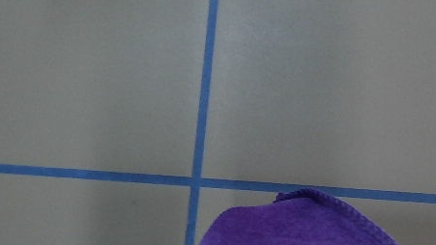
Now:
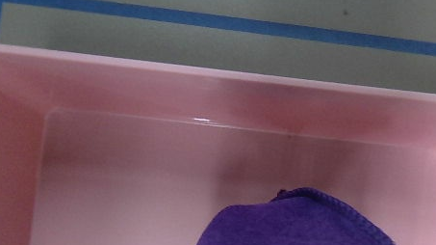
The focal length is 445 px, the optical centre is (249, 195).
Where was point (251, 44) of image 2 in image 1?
[376, 209]
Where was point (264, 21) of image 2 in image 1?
[383, 192]
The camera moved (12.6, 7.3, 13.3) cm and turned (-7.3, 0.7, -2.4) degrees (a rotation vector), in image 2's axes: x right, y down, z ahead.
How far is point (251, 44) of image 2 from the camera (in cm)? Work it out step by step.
Same point in image 1: (376, 209)
Lens distortion: small
Corrected for the turn = (376, 209) rotated by (7.3, -0.7, 2.4) degrees = (371, 157)
Disparity in x = 371 - 251 = 120 px
Pixels from centre = 371 - 249 = 122 px
Depth = (focal length * move right - pixels from centre * move ahead) / disparity = (445 * 12.6 - 122 * 13.3) / 120 = (5607 - 1622.6) / 120 = 3984.4 / 120 = 33.2 cm
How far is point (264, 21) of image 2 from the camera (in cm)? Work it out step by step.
Same point in image 1: (383, 192)
Lens distortion: small
Corrected for the turn = (383, 192) rotated by (7.3, -0.7, 2.4) degrees = (379, 141)
Disparity in y = 141 - 21 = 120 px
Pixels from centre = 141 - 195 = -54 px
Depth = (focal length * move down - pixels from centre * move ahead) / disparity = (445 * 7.3 - (-54) * 13.3) / 120 = (3248.5 - (-718.2)) / 120 = 3966.7 / 120 = 33.1 cm
